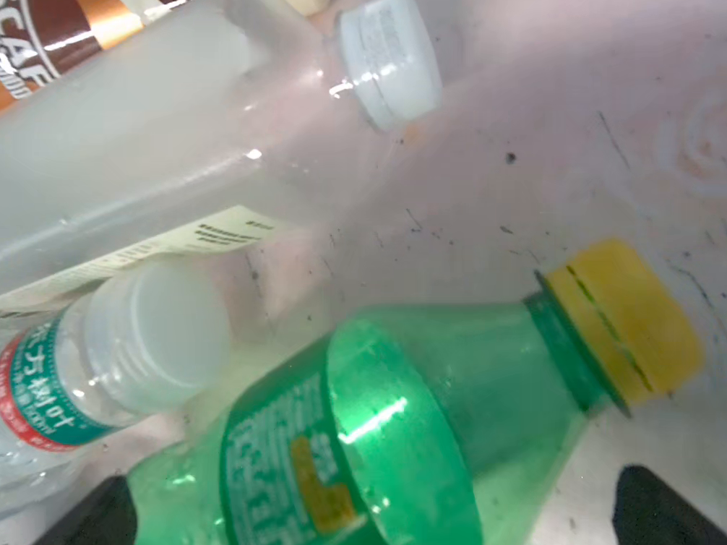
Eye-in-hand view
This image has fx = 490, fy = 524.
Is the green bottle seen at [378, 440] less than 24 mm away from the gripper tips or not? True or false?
true

